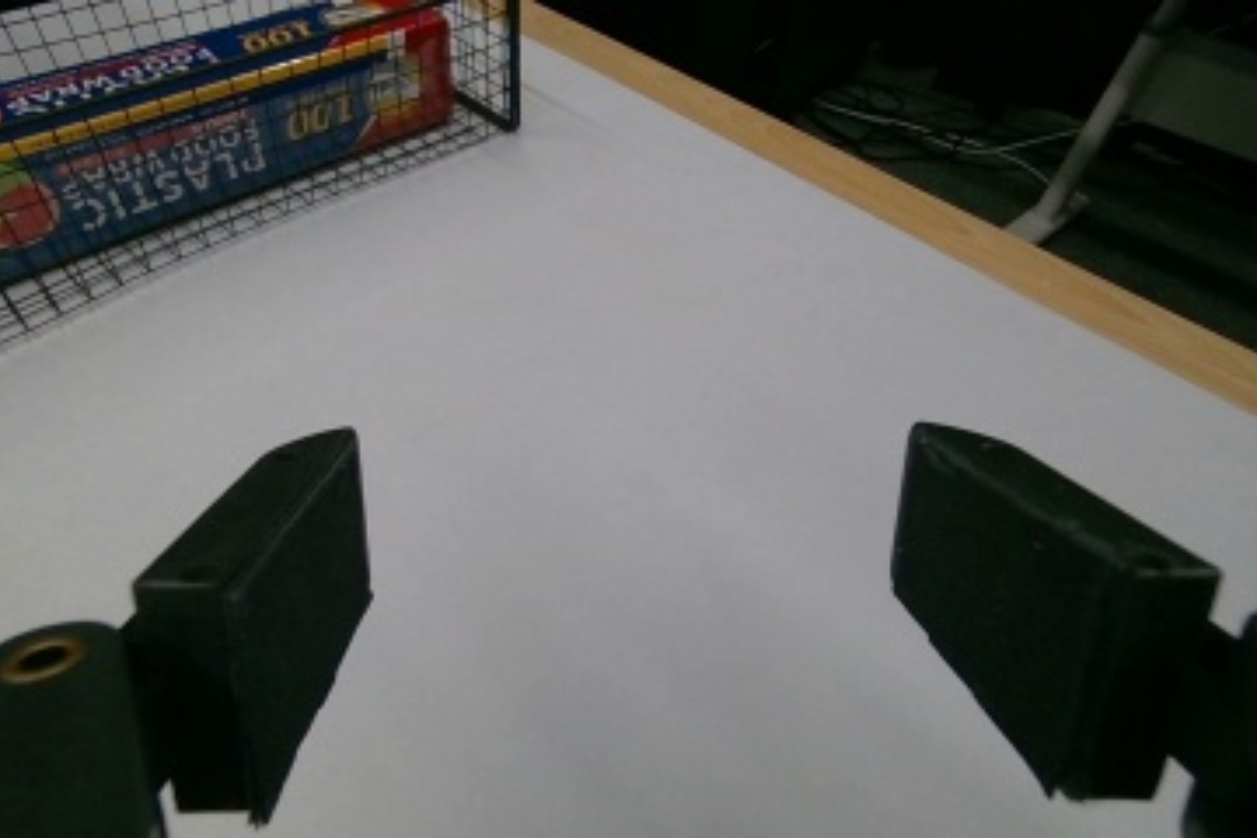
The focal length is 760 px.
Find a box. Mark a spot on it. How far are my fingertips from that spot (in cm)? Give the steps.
Where the fingertips would meet: pixel (628, 462), depth ≈ 11.2 cm
Box: pixel (71, 158), depth ≈ 30.5 cm
Ahead = object depth - fingertip depth = 30.5 - 11.2 = 19.3 cm
Right of the fingertips ≈ -20.9 cm
Down from the fingertips ≈ -11.2 cm
Straight-line distance = √(ahead² + right² + down²) = √(19.3² + (-20.9)² + (-11.2)²) = 30.6 cm
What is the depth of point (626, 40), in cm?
161.3
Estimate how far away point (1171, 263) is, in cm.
149.8
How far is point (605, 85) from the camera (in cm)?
45.5
